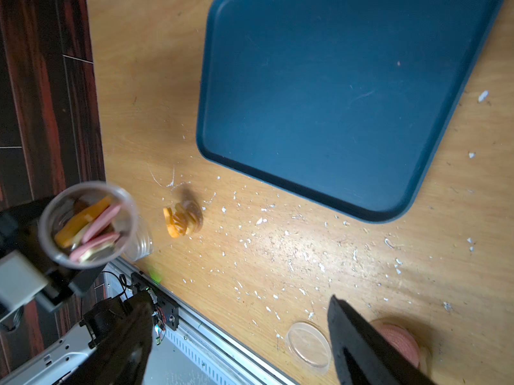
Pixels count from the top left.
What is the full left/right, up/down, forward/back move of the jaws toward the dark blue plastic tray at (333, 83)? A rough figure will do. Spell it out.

ten centimetres right, eight centimetres up and twenty centimetres forward

